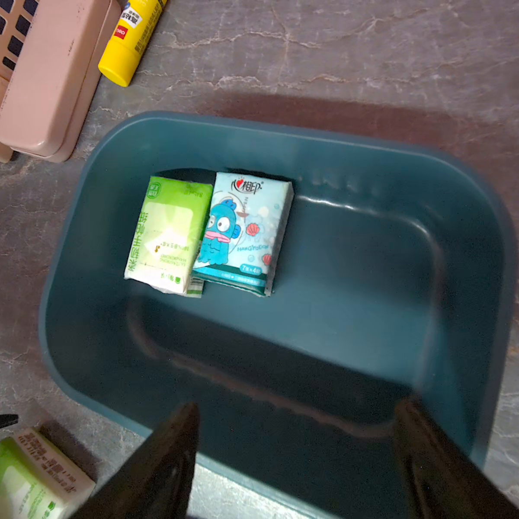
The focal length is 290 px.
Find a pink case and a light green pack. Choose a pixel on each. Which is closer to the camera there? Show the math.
Pink case: at (53, 81), depth: about 25.7 cm
Light green pack: at (174, 208), depth: about 20.2 cm
Depths: 20.2 < 25.7
Closer: light green pack
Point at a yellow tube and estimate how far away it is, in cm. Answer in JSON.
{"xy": [117, 72], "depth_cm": 25.7}
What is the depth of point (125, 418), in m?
0.153
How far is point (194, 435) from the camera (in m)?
0.096
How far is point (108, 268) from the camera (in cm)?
21.0
